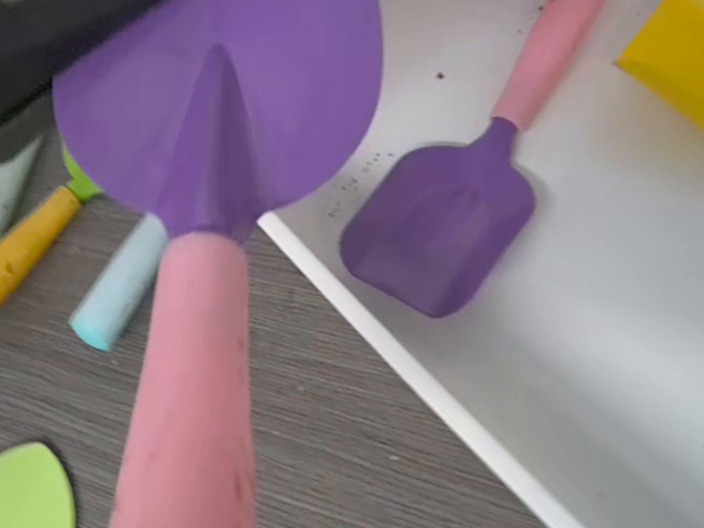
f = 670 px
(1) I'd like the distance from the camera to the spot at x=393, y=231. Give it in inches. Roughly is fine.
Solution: approx. 13 inches
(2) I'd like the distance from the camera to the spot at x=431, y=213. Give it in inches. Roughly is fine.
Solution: approx. 13 inches
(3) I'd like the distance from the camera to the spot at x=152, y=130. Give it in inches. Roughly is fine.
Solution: approx. 6 inches
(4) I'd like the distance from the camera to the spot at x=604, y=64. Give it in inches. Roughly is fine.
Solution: approx. 14 inches
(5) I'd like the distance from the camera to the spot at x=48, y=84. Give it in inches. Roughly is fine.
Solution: approx. 5 inches
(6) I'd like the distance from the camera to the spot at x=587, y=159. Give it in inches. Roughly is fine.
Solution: approx. 14 inches
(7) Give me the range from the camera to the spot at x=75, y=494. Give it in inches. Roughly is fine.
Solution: approx. 13 inches
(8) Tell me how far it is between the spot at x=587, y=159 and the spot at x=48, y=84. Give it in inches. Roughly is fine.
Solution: approx. 11 inches
